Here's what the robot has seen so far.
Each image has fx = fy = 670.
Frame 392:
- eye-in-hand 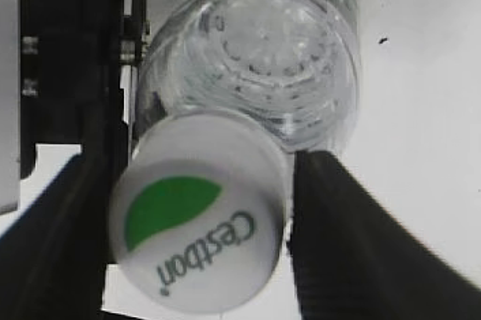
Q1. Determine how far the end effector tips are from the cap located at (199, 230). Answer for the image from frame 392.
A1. 0.3 in

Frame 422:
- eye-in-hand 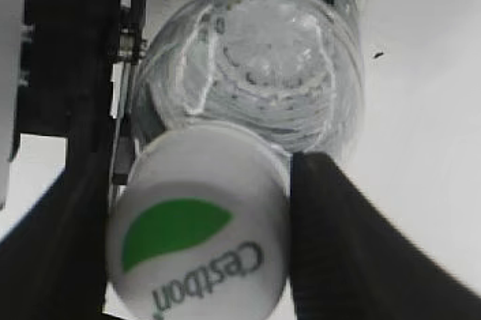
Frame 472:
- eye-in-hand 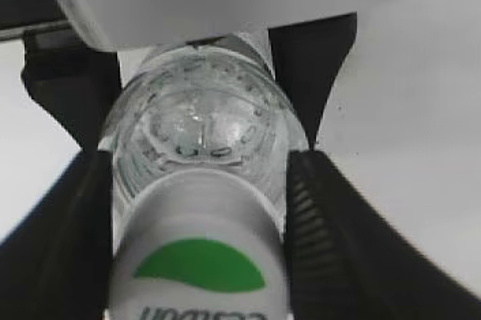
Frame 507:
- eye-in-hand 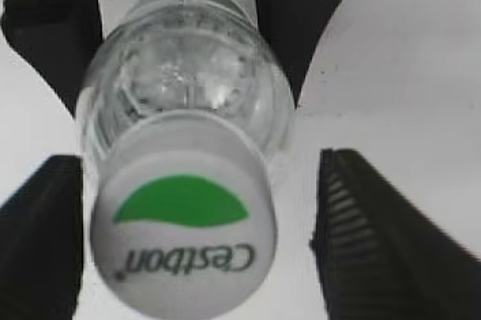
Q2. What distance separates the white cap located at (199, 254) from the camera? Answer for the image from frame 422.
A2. 4.2 in

